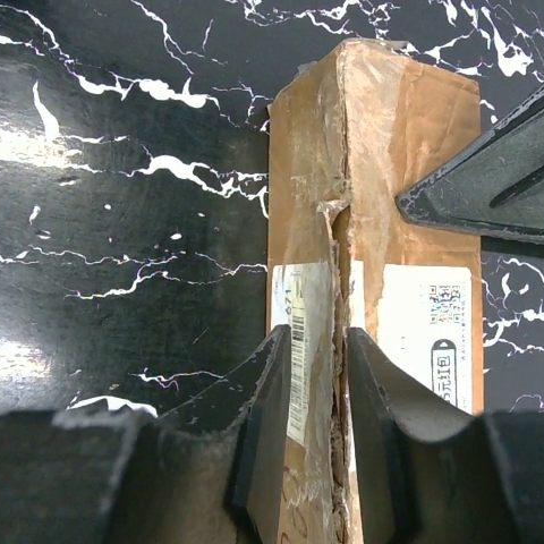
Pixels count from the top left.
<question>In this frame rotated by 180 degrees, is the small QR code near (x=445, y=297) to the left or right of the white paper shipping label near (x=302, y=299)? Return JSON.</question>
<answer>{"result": "left"}</answer>
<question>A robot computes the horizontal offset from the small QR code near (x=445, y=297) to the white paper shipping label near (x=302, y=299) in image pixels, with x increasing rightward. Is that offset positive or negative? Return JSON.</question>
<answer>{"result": "negative"}</answer>
